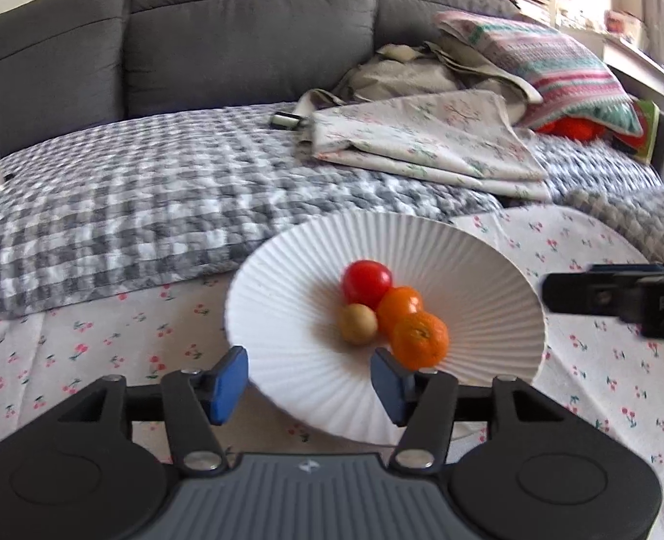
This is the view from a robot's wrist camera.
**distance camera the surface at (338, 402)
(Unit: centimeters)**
Depth: 19.0 centimeters.

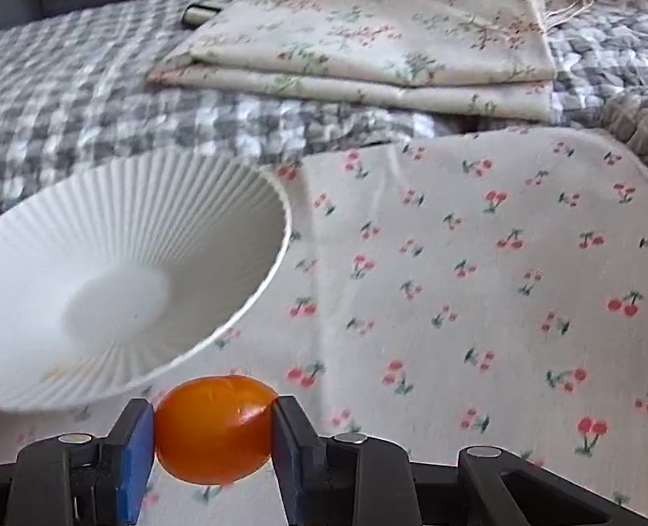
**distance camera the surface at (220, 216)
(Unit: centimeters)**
Depth: 35.8 centimeters.

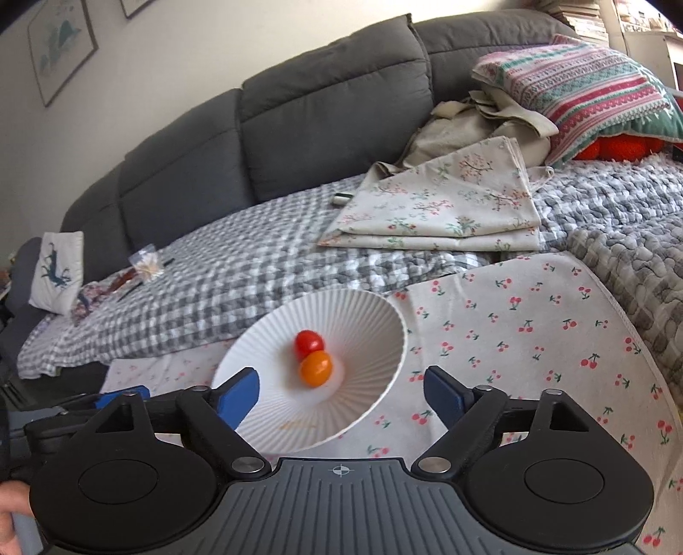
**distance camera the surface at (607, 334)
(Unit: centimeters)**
Depth: 20.6 centimeters.

